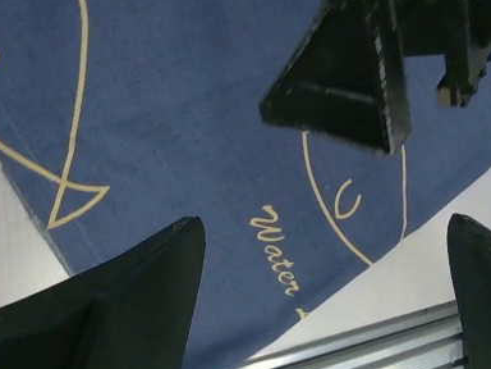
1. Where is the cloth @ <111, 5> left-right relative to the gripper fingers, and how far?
0.160 metres left
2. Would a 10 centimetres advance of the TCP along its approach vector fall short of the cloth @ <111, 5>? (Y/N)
Y
